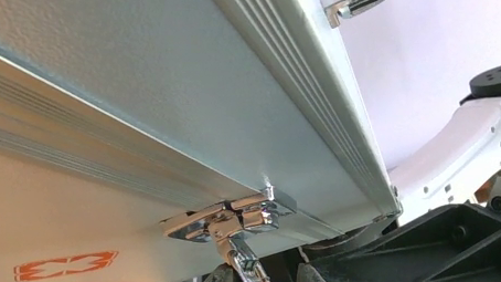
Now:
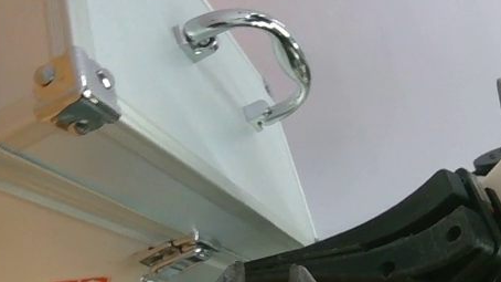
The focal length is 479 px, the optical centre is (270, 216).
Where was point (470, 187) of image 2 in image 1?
moved
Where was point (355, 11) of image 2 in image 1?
out of view
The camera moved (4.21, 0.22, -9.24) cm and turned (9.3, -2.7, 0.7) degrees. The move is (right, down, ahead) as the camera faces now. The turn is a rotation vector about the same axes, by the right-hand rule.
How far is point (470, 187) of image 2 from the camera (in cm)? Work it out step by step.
In image 1: it moved, so can't triangulate
Depth by eye ≈ 22.0 cm
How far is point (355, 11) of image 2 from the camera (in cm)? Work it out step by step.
In image 1: out of view, so can't triangulate
Depth by eye ≈ 59.4 cm
